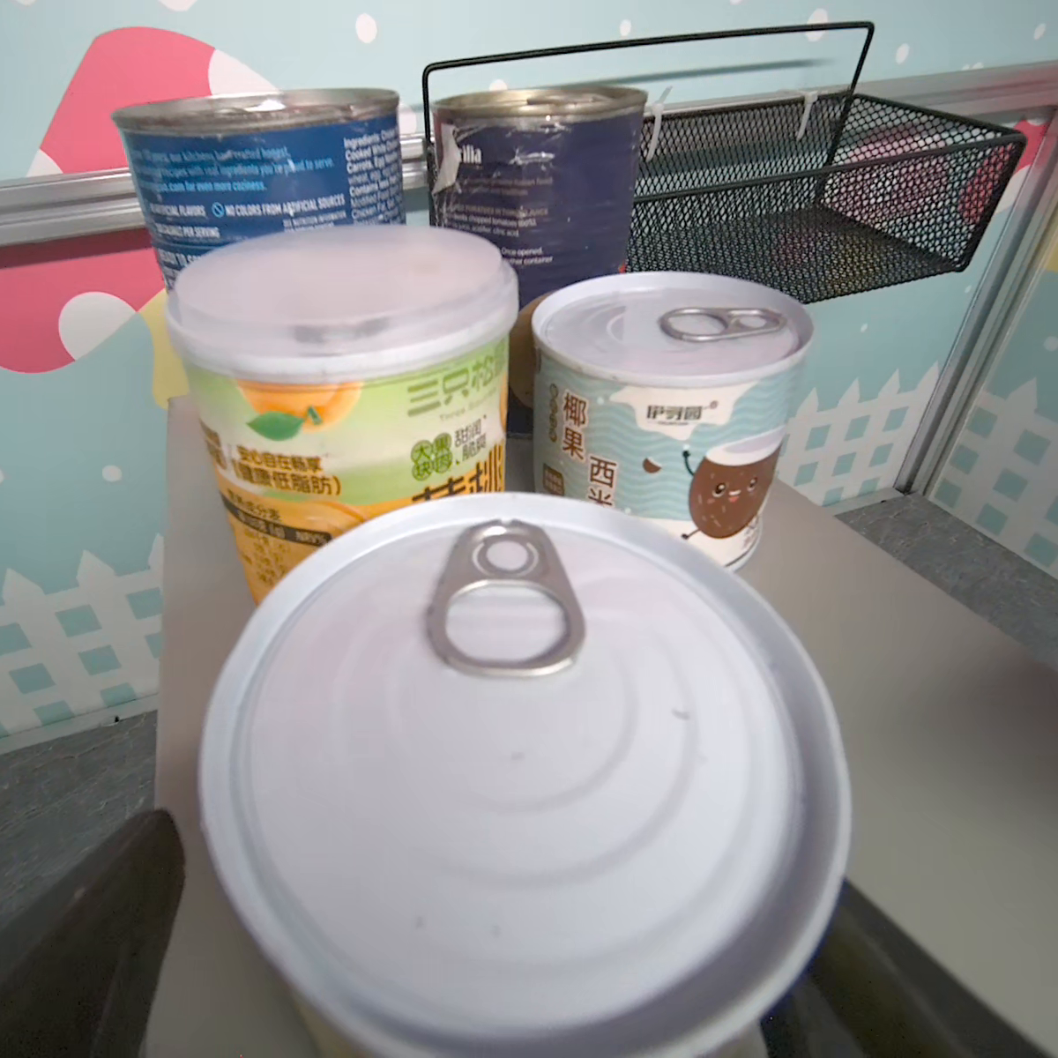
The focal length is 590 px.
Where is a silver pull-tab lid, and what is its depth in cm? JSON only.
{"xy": [502, 553], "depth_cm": 9.6}
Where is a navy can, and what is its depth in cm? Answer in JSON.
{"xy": [261, 163], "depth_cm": 15.6}
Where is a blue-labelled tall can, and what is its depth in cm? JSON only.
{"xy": [538, 152], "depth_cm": 18.3}
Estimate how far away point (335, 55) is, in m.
0.402
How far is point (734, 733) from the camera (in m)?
0.071
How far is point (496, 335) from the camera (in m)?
0.120
